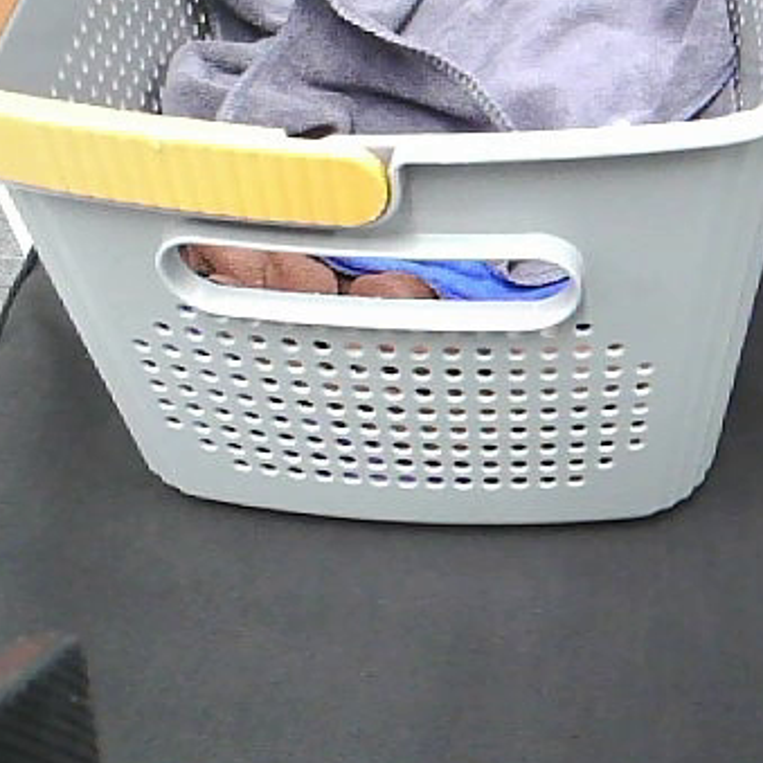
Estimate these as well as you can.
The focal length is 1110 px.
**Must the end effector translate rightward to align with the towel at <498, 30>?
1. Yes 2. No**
2. No

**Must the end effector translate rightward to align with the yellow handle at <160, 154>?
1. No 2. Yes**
1. No

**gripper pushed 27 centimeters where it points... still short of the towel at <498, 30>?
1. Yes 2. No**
1. Yes

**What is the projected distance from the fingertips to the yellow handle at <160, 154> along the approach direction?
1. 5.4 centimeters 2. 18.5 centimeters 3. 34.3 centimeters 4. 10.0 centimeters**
2. 18.5 centimeters

